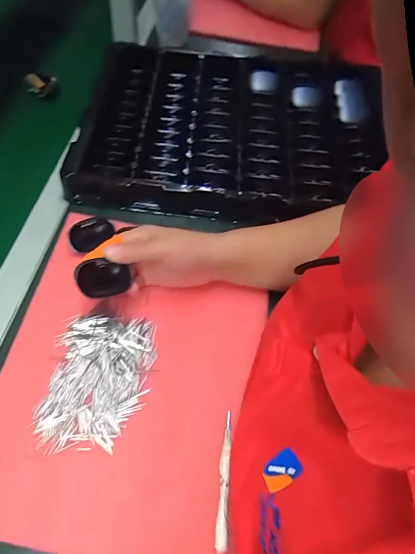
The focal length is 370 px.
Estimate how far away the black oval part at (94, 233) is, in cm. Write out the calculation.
Opposite edges: (70, 246), (108, 220)
Real span ≈ 5.6 cm
Apparent span = √((108 - 70)² + (246 - 220)²) = 46 px
Depth = focal length × real span / apparent span = 370 × 5.6 / 46 = 45.0 cm
